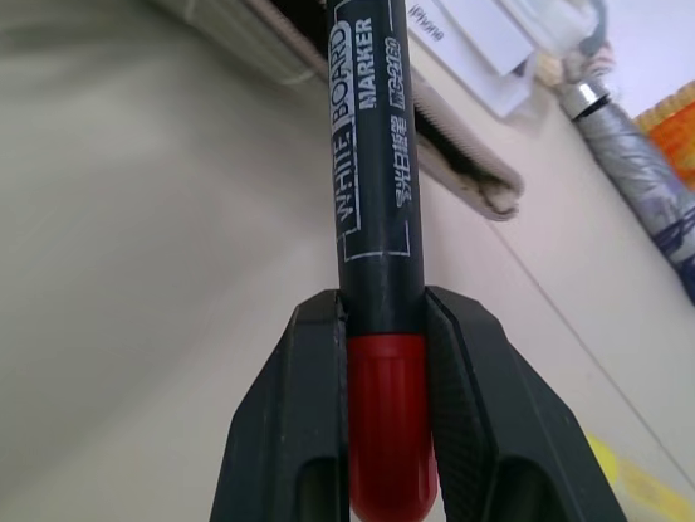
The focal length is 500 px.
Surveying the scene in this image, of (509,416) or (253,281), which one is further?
(253,281)

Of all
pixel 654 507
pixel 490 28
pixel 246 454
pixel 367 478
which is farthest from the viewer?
pixel 490 28

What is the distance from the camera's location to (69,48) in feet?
0.538

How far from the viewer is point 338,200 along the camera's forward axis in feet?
0.326

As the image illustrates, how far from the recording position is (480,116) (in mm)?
363

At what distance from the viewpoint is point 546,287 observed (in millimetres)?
304

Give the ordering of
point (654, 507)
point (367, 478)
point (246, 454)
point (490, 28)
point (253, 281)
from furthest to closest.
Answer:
point (490, 28) → point (654, 507) → point (253, 281) → point (367, 478) → point (246, 454)

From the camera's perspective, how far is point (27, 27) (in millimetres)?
157

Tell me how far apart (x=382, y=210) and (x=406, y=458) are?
0.044m

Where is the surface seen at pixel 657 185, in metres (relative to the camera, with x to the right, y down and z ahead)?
(0.273, -0.066, 0.441)

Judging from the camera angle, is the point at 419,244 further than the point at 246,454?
Yes

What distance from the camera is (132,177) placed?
6.19 inches

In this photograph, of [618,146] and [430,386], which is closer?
[430,386]

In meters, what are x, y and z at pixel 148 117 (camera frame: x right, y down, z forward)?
(-0.070, -0.050, 0.172)

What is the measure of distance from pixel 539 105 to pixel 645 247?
0.158 m

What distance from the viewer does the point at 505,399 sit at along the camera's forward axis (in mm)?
64

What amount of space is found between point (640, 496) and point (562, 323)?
97 millimetres

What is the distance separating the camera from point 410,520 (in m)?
0.084

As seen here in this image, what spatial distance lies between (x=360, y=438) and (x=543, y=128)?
405mm

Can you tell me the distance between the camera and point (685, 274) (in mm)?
447

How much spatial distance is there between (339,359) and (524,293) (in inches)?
9.34

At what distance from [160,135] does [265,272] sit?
2.38 inches

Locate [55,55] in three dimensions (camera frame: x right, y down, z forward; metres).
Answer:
(-0.096, -0.068, 0.160)
